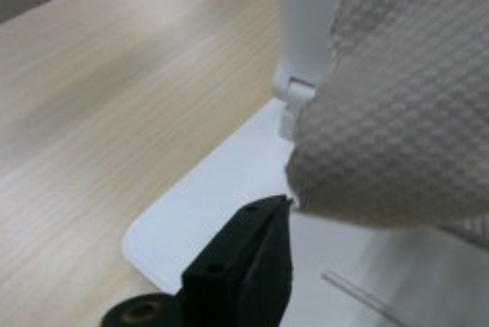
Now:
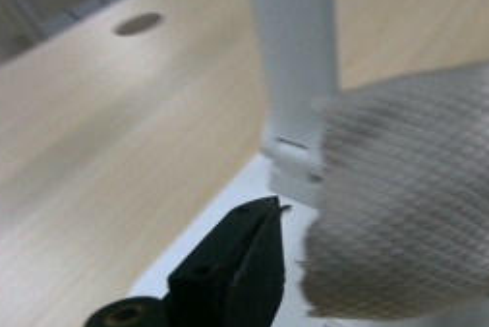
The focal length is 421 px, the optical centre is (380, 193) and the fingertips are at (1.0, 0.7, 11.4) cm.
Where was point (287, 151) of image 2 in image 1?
[298, 91]
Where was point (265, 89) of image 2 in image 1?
[280, 21]
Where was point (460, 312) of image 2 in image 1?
[467, 268]
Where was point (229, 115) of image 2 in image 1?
[248, 63]
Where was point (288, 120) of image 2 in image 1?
[302, 55]
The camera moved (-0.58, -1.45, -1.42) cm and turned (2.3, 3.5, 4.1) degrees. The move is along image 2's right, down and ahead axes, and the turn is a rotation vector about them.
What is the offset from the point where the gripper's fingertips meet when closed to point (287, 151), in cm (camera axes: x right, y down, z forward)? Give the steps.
In image 1: (298, 91)
Lens distortion: small
With the camera's turn undone = (298, 91) rotated by (-2.3, -3.5, -4.1) degrees = (265, 114)
Parallax in y = 114 - 151 = -37 px
Pixels from centre = 114 - 193 = -79 px
Depth = (focal length * move down - pixels from centre * move ahead) / parallax = (421 * (-1.45) - (-79) * (-1.42)) / (-37) = (-610.45 - 112.18) / (-37) = -722.63 / (-37) = 19.5 cm
Right of the camera = (x - centre x) * depth / focal length = (287 - 380) * 19.5 / 421 = -4.3 cm
Down from the camera = (y - centre y) * depth / focal length = (151 - 193) * 19.5 / 421 = -1.9 cm
Offset = (right, down, depth) - fingertips = (-4.3, -1.9, 19.5) - (1.0, 0.7, 11.4) = (-5.3, -2.6, 8.1) cm
Between the fingers? no
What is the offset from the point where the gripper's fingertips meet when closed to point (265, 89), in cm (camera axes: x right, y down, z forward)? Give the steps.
In image 1: (280, 21)
Lens distortion: small
With the camera's turn undone = (280, 21) rotated by (-2.3, -3.5, -4.1) degrees = (243, 46)
Parallax in y = 46 - 89 = -43 px
Pixels from centre = 46 - 193 = -147 px
Depth = (focal length * move down - pixels from centre * move ahead) / parallax = (421 * (-1.45) - (-147) * (-1.42)) / (-43) = (-610.45 - 208.74) / (-43) = -819.19 / (-43) = 19.1 cm
Right of the camera = (x - centre x) * depth / focal length = (265 - 380) * 19.1 / 421 = -5.2 cm
Down from the camera = (y - centre y) * depth / focal length = (89 - 193) * 19.1 / 421 = -4.7 cm
Offset = (right, down, depth) - fingertips = (-5.2, -4.7, 19.1) - (1.0, 0.7, 11.4) = (-6.2, -5.4, 7.7) cm
Between the fingers? no
